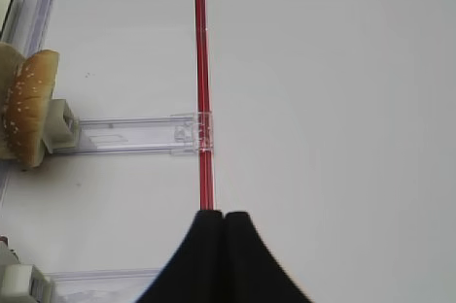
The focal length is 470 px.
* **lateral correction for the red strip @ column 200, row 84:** Left.
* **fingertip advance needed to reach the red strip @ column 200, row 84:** 32.4 centimetres.
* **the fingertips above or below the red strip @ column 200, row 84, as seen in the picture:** Below.
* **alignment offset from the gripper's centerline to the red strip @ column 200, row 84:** Left by 2.0 centimetres and down by 6.1 centimetres.
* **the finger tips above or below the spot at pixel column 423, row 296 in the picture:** Above.
